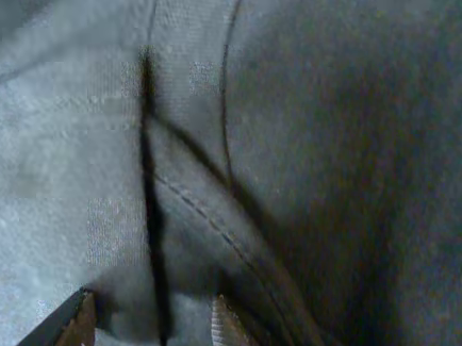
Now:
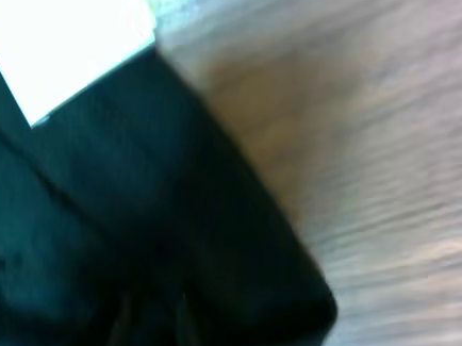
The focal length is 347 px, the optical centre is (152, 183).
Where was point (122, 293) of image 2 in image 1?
moved
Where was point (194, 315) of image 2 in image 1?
on the gripper
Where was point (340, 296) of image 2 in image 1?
out of view
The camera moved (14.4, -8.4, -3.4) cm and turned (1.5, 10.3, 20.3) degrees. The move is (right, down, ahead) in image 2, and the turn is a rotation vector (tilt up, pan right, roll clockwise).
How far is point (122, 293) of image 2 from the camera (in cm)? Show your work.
In image 1: it moved, so can't triangulate
Depth by eye: about 9.5 cm
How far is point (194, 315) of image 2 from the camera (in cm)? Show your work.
In image 1: it moves with the camera, so can't triangulate
Depth by eye: about 7.6 cm
